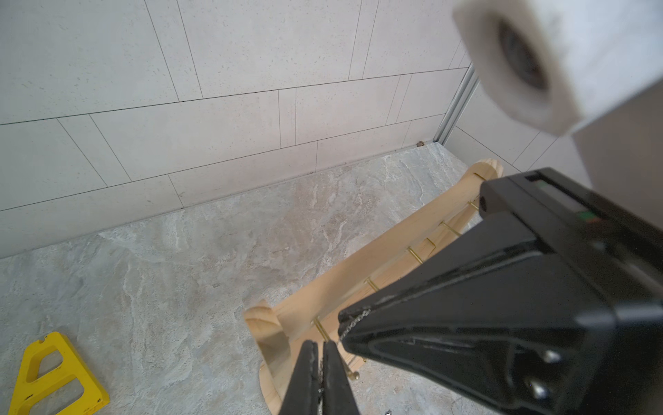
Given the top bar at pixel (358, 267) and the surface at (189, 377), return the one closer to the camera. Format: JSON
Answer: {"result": "top bar at pixel (358, 267)"}
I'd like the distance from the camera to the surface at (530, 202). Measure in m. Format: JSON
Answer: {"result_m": 0.088}
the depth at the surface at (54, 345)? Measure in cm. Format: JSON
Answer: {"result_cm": 30.4}
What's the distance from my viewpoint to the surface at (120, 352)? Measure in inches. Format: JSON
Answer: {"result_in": 12.6}
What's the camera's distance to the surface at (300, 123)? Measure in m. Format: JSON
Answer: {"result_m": 0.499}
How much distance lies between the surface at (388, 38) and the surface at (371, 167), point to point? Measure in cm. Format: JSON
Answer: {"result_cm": 26.5}
